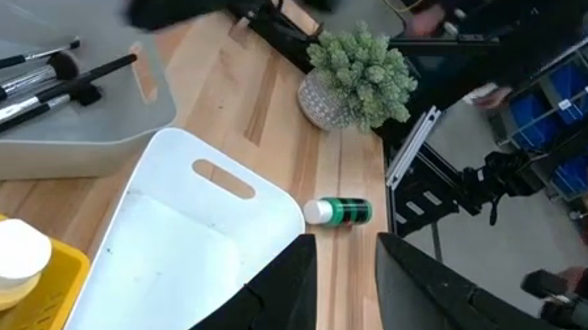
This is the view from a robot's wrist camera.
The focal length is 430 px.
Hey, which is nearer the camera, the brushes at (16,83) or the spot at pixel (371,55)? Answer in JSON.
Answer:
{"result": "brushes at (16,83)"}
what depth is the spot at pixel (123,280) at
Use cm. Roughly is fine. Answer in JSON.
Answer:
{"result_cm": 31}
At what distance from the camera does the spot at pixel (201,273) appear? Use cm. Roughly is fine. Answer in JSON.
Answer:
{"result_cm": 36}
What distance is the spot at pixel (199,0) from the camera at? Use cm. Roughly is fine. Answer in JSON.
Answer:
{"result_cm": 27}
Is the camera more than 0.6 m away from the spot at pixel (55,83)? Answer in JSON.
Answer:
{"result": false}
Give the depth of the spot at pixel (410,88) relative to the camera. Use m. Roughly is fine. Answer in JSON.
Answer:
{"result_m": 0.57}
